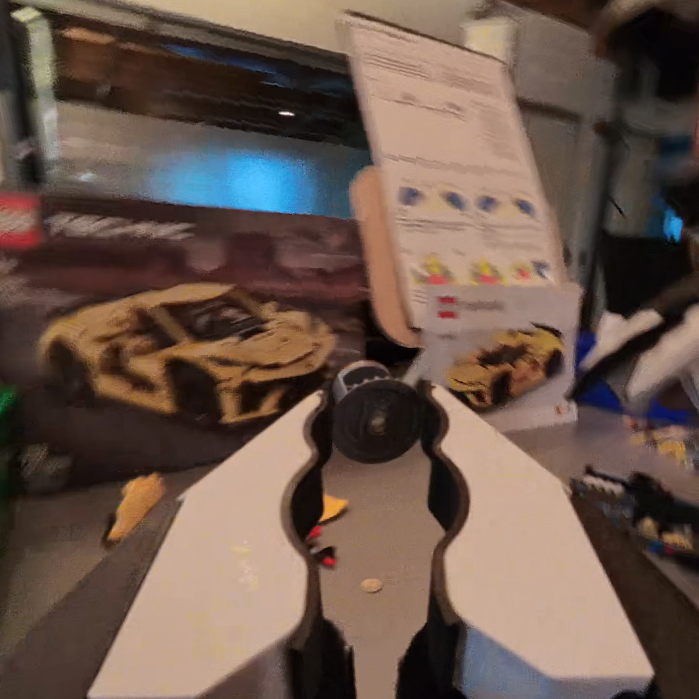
Along the viewing direction, how far away is the round black rubber-like toy tyre at (375, 420) (meters)? Number only.
0.152

Along the viewing direction, how far away is the printed cardboard box at (177, 318) (meters)? Number only.
0.551

Along the viewing direction, how far away is the pale wooden board at (387, 267) (meters)? Number only.
0.686

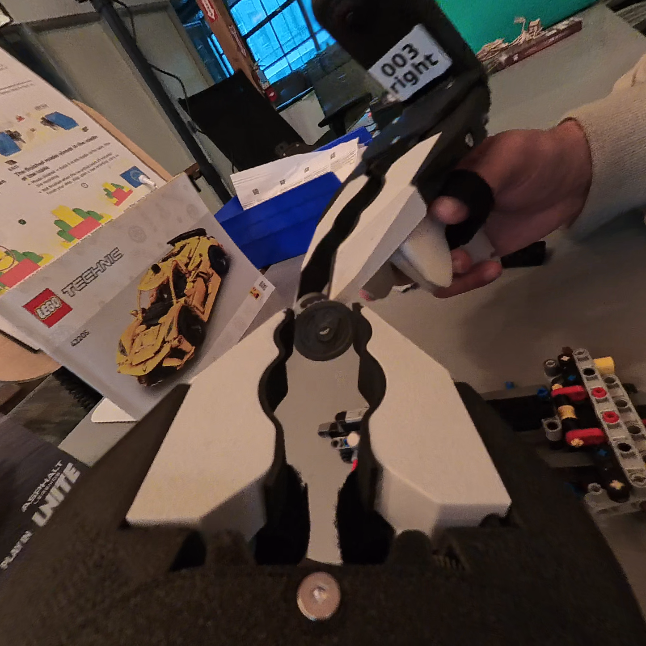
Along the viewing direction, how far away is the grey-and-black Technic chassis at (609, 432) (meters)? Number only.
0.158

Along the viewing direction, how far away is the grey table at (595, 288) (meters)? Number only.
0.263

Along the viewing direction, how far away is the dark round wheel hub at (323, 333) (meters)? Number only.
0.153

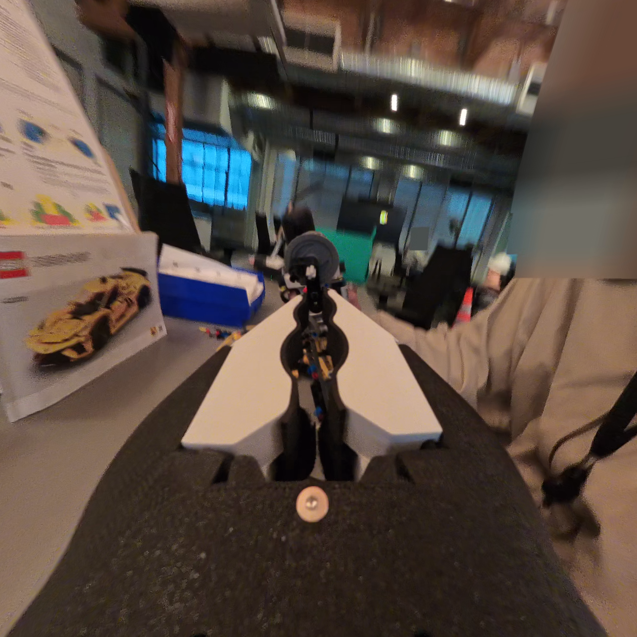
Along the viewing direction, how far away is the beige sleeve at (517, 344) (meters)? Number only.
0.413

Along the viewing direction, how far away is the printed board at (44, 138) (meters)? Number only.
0.362

Along the viewing direction, how far away is the round grey disc at (312, 256) (meters)? Number only.
0.136

